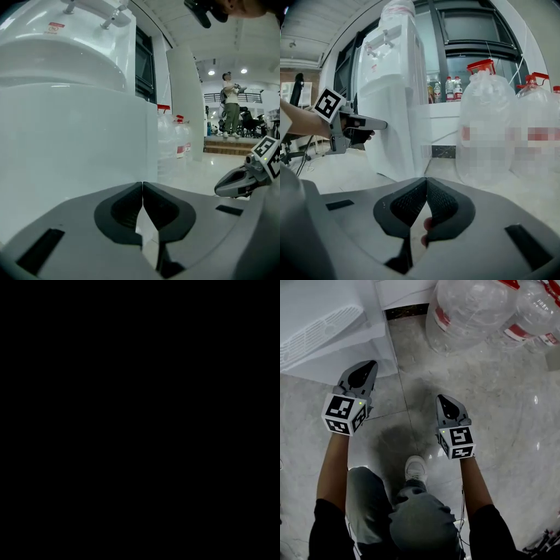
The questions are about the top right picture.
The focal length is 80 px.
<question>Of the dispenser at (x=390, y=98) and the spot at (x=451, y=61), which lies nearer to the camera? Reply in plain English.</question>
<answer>The closer one is the dispenser at (x=390, y=98).</answer>
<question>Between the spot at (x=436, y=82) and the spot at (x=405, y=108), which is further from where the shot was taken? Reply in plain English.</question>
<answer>The spot at (x=436, y=82) is further away.</answer>
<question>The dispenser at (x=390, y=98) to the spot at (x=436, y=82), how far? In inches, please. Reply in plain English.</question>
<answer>It comes to 24.5 in.</answer>
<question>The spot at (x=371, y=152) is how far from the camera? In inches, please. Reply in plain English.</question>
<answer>It's roughly 16.1 in from the lens.</answer>
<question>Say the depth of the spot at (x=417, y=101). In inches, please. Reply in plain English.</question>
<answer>Looks like 13.2 in.</answer>
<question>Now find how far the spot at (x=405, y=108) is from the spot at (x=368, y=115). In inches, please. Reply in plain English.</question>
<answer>Approximately 7.7 in.</answer>
